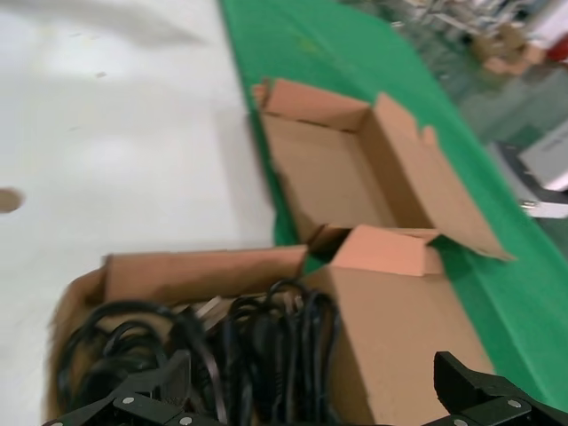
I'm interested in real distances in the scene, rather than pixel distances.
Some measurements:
Distance between pixel [250, 248] and pixel [209, 228] please
Roughly is fine. Answer in a sentence.
The vector from pixel [250, 248] to pixel [209, 228] has a length of 2 in.
I need to know which of pixel [75, 390] and pixel [517, 60] is farther from the camera. Answer in a sentence.
Of the pair pixel [75, 390] and pixel [517, 60], the one farther out is pixel [517, 60].
Estimate depth: pixel [426, 171]. Roughly is fine. Answer in a sentence.
The camera sees pixel [426, 171] at a depth of 23 in.
Looking at this photo, would you say pixel [425, 84] is nearer to the camera than pixel [509, 114]? True or false?
true
what's the real distance pixel [75, 390] to pixel [426, 171]
Roughly is fine. Answer in a sentence.
A straight line from pixel [75, 390] to pixel [426, 171] would be 22 in long.
Give an estimate of the distance between pixel [517, 60] and pixel [509, 114]. Roughly is fine. Answer in a sentence.
Measured point to point, pixel [517, 60] and pixel [509, 114] are 51 in apart.
What's the z-distance of pixel [209, 228] from the camera? Roughly is fine. Answer in a sentence.
In camera coordinates, pixel [209, 228] has a depth of 14 in.
What is the depth value of pixel [250, 248]? Roughly is fine. Answer in a sentence.
The distance between the lens and pixel [250, 248] is 15 in.
